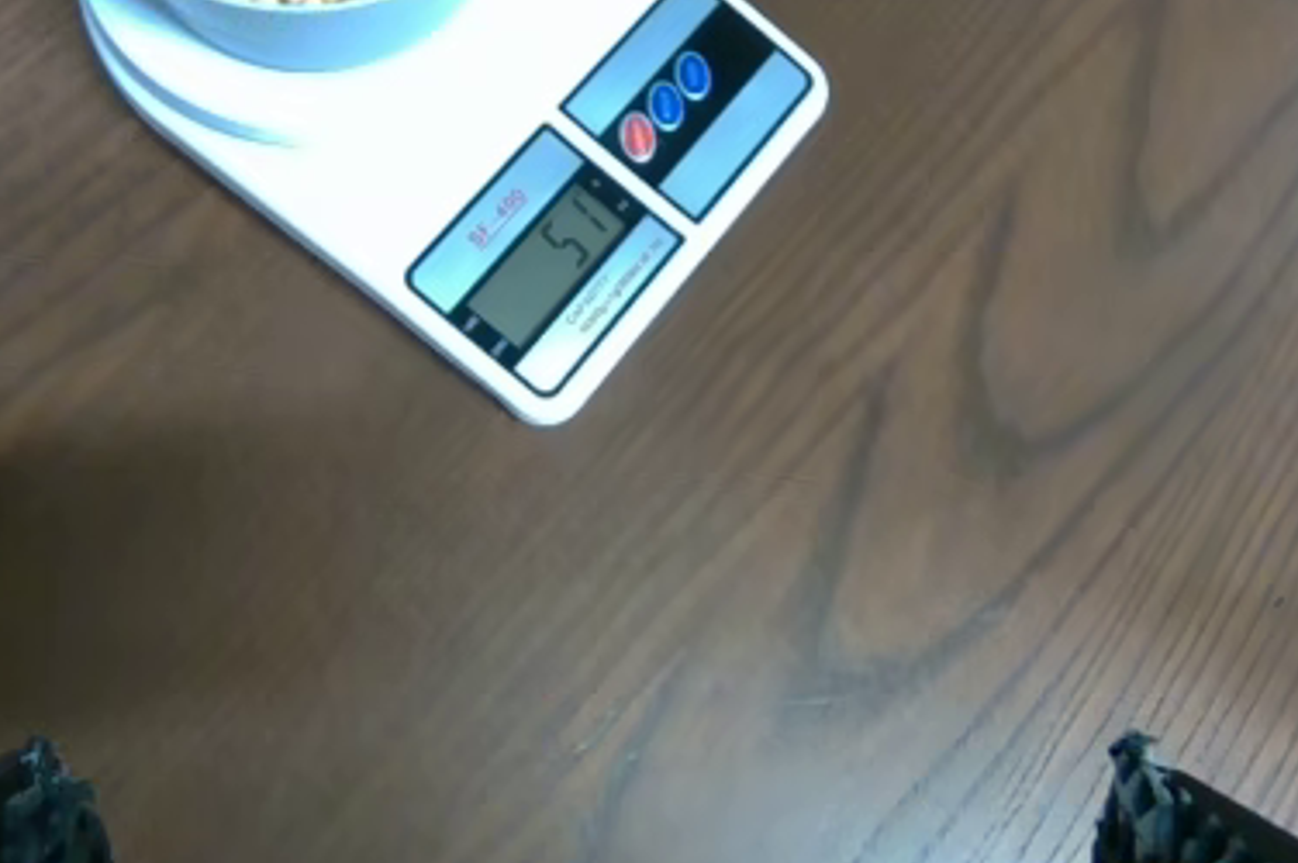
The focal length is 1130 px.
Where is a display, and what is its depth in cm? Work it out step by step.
Location: (564, 246)
Opposite edges: (494, 325), (603, 200)
Size in pixels = sqrt((603 - 494)^2 + (325 - 200)^2) = 166 px
Real size: about 5.2 cm
Depth = focal length * real size / size in pixels = 1130 * 5.2 / 166 = 35.4 cm
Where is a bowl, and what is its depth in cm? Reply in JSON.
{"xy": [333, 39], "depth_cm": 28.9}
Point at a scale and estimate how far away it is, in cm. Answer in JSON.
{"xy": [516, 170], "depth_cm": 33.5}
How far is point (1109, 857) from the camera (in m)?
0.103
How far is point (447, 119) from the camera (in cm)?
33.5
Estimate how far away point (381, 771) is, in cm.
30.4
